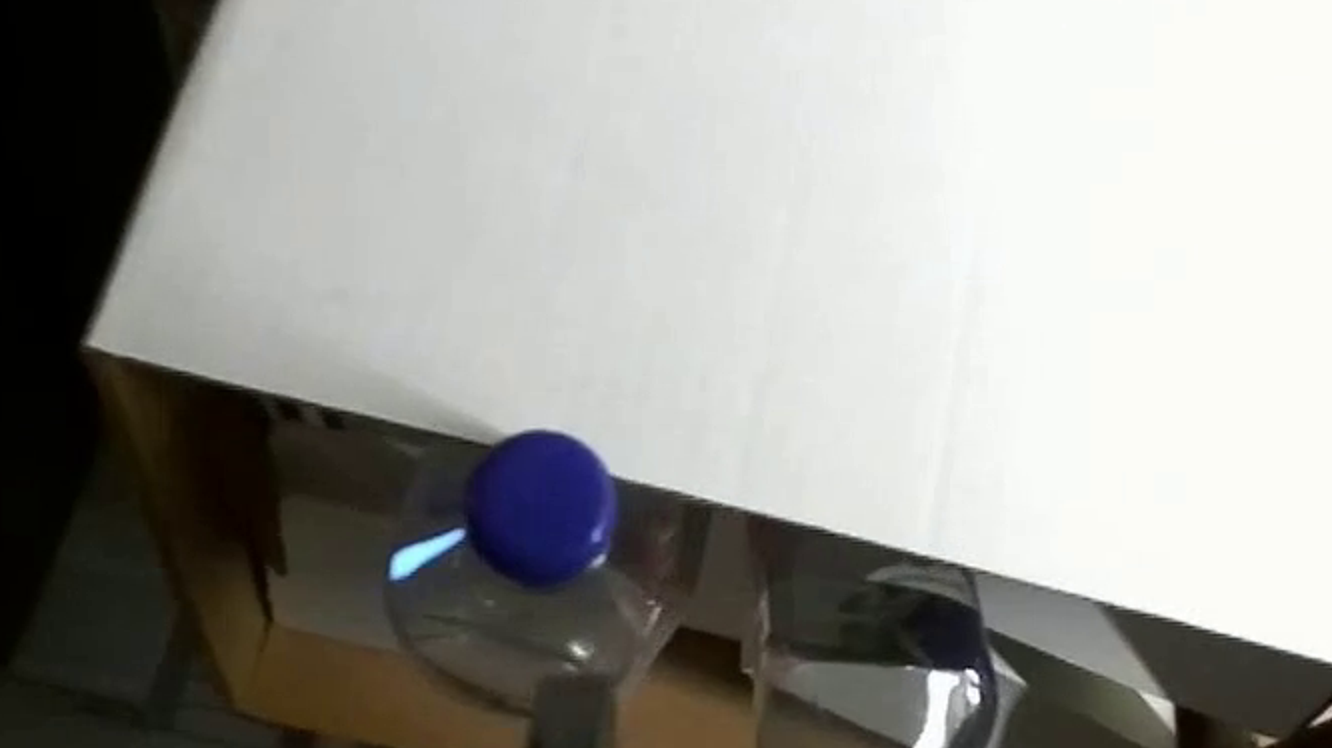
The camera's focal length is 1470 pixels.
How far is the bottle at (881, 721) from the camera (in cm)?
40.5
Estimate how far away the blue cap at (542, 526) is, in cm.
28.6
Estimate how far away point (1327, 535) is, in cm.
36.0
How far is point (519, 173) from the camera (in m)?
0.334
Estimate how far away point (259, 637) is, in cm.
57.2
